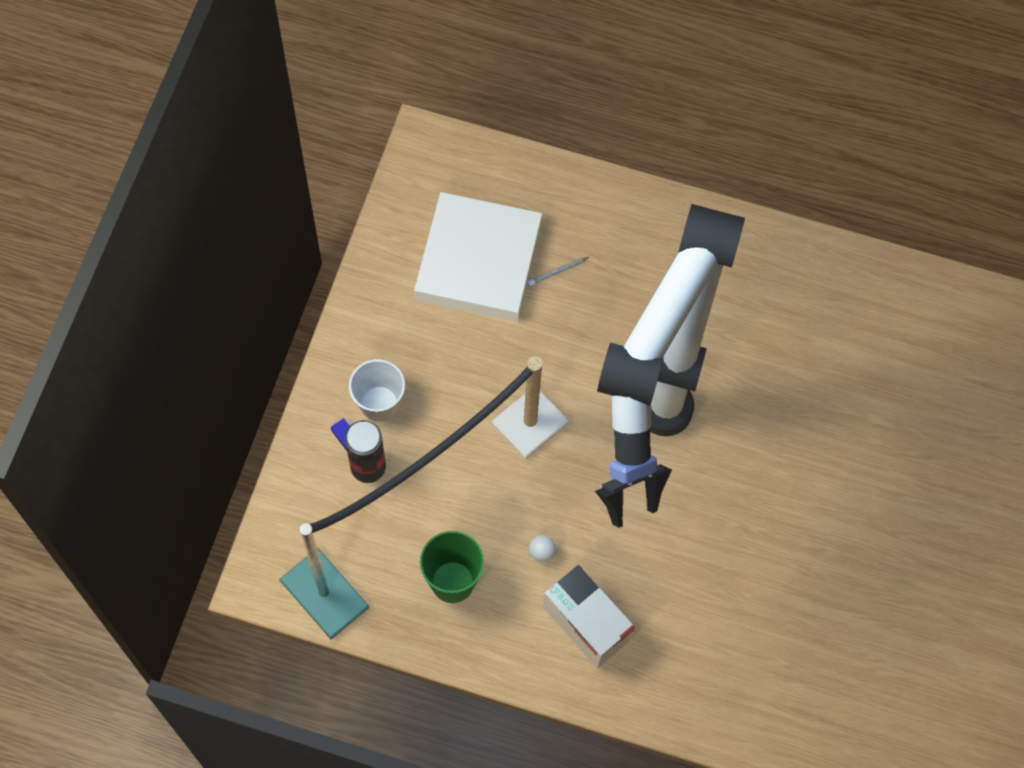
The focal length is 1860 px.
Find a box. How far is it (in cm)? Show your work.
Position in the image: (478, 257)
Endpoints: (466, 310), (489, 202)
Span in the image = sqrt((489 - 466)^2 + (310 - 202)^2) = 110 px
True span: about 17.9 cm
Depth = focal length * true span / span in the image = 1860 * 17.9 / 110 = 302.7 cm
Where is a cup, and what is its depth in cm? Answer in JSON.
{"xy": [377, 389], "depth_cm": 281.0}
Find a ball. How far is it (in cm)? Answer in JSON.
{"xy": [542, 548], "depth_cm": 268.7}
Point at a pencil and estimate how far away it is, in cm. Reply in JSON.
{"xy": [556, 271], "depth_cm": 288.3}
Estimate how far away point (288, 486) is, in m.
2.756
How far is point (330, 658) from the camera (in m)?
3.432
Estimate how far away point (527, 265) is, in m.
2.853
